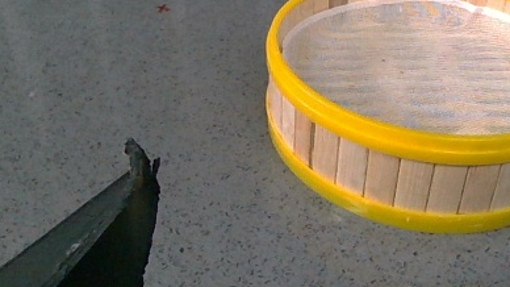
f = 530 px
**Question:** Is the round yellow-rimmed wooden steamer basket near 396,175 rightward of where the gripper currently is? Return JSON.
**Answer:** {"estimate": true}

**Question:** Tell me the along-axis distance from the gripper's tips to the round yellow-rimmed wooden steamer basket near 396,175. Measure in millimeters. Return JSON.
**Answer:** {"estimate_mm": 138}

